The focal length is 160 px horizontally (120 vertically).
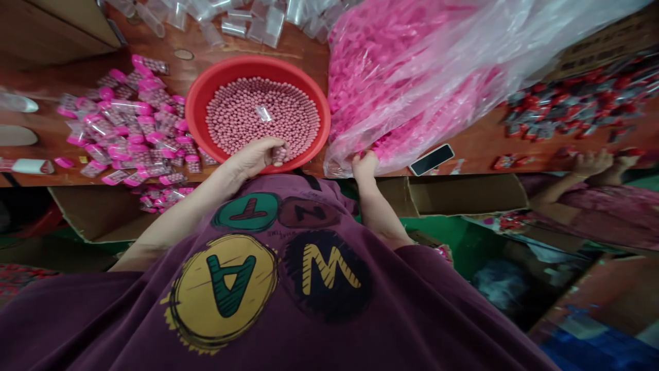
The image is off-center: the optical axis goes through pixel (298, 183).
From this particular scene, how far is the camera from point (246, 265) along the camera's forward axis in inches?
5.89

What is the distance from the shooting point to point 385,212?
14.41 inches

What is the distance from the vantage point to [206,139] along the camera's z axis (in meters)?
0.40

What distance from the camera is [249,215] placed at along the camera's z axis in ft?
0.64

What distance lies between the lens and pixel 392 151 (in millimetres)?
530

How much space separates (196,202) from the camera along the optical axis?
0.896 feet

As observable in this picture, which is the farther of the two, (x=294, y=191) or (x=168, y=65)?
(x=168, y=65)

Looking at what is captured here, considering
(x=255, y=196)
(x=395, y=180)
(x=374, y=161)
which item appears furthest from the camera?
(x=395, y=180)

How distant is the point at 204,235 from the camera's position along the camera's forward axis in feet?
0.53

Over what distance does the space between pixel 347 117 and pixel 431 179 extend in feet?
2.96

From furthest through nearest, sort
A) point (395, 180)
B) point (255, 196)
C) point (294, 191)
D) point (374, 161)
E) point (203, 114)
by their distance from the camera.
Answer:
point (395, 180) → point (374, 161) → point (203, 114) → point (294, 191) → point (255, 196)

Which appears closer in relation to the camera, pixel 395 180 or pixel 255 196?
pixel 255 196

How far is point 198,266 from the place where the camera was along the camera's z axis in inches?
5.13

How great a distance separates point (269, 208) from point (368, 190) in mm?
297

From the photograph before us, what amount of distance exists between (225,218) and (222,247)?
48mm

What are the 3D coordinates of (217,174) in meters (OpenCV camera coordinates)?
(-0.142, -0.020, 0.284)

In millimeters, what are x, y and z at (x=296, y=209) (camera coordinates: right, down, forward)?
(-4, 55, 250)

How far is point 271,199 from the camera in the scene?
0.752 ft

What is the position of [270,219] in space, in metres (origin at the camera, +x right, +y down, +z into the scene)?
(-0.036, 0.061, 0.203)

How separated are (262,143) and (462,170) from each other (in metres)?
0.84

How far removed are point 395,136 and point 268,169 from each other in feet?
1.30

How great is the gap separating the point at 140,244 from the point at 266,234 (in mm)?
206

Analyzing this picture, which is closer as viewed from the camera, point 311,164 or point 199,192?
point 199,192
